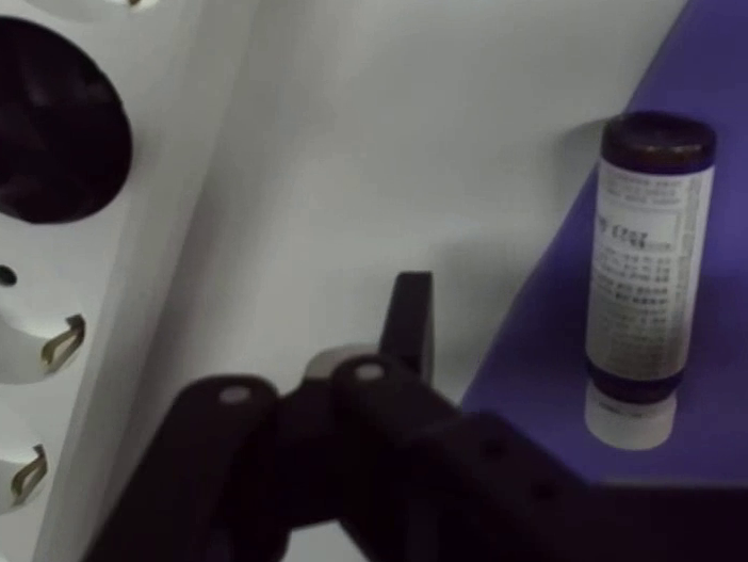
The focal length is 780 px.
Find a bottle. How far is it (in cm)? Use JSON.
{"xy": [647, 270], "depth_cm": 16.7}
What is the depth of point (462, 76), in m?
0.177
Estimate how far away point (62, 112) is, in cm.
13.9
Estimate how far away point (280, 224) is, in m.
0.195
